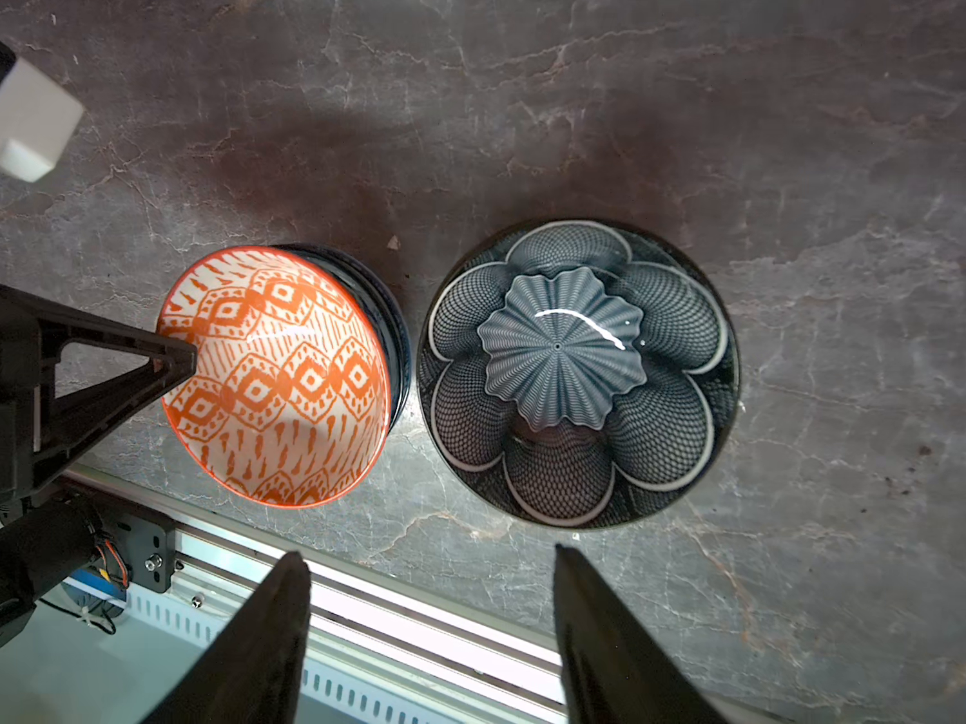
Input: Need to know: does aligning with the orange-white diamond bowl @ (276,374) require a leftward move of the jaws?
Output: yes
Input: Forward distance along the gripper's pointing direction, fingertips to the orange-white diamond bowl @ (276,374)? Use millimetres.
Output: about 147 mm
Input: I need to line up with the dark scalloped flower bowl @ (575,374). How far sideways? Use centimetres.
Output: 7.0 cm right
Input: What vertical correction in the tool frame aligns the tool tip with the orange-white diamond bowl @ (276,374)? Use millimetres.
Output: 43 mm down
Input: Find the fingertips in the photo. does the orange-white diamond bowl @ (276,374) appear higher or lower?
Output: higher
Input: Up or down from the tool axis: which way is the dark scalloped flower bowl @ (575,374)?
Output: down
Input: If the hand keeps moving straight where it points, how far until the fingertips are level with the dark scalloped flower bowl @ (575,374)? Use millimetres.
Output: about 112 mm
